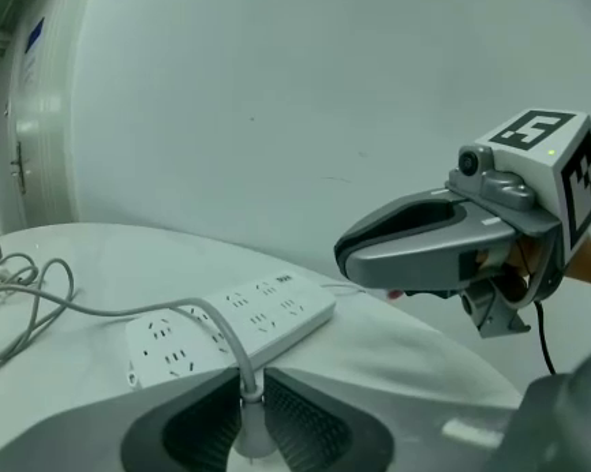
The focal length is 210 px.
Given the surface at (344, 208) and the surface at (429, 364), the farther one from the lens is the surface at (344, 208).
From the viewpoint of this photo, the surface at (281, 202) is 0.39 meters away.
Between the surface at (143, 336) and the surface at (414, 310), the more distant from the lens is the surface at (414, 310).
From the viewpoint of this photo, the surface at (124, 385) is 0.10 meters away.
The straight-line distance between the surface at (429, 364) and the surface at (124, 385) is 0.32 meters.
The camera sees the surface at (156, 94) at a depth of 0.36 meters.
